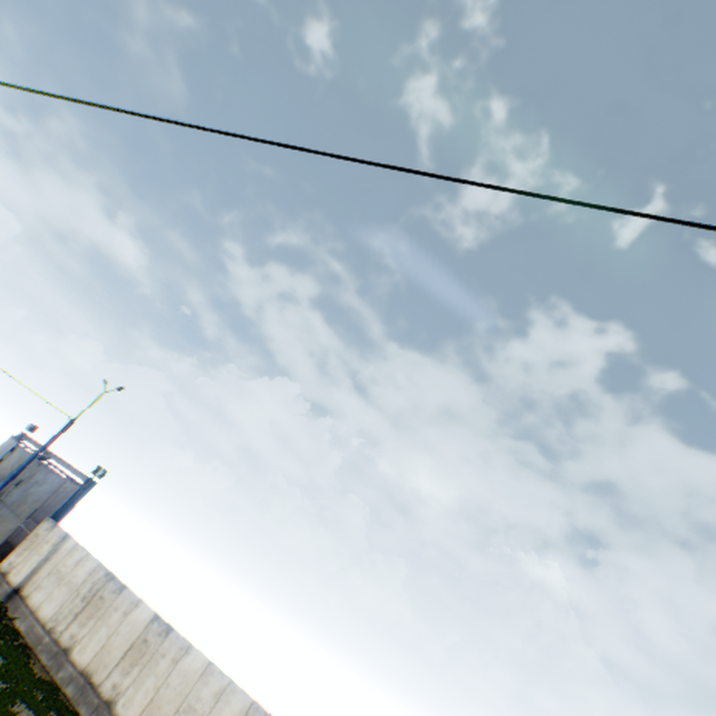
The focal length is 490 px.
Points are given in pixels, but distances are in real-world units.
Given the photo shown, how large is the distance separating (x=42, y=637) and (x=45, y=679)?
8.47ft

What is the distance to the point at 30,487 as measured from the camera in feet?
99.0

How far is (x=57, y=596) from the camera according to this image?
22844 millimetres

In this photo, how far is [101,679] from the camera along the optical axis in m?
18.9

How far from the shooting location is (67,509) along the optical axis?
2774cm

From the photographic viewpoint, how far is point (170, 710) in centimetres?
1687

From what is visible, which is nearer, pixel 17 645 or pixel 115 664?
pixel 115 664

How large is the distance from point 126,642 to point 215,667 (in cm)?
454

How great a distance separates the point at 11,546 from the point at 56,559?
4.04 m

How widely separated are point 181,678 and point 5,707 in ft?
15.8

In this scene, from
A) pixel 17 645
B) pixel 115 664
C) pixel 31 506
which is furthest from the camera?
pixel 31 506

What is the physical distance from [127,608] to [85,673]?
7.74 ft

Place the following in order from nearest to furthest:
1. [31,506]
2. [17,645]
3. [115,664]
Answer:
[115,664], [17,645], [31,506]

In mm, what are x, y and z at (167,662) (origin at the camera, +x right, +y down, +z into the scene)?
(-6593, 10907, 18198)

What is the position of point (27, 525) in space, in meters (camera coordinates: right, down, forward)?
(-17.03, 8.84, 27.65)

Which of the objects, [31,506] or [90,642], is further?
[31,506]

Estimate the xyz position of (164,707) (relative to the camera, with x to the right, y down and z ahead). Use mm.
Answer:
(-6282, 11717, 17038)

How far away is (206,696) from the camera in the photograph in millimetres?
16680

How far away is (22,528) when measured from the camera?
27617 mm

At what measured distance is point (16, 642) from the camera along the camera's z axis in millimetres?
21264

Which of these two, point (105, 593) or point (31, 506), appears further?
point (31, 506)

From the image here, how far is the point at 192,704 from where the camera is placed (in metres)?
16.7

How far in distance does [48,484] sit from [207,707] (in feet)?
61.2
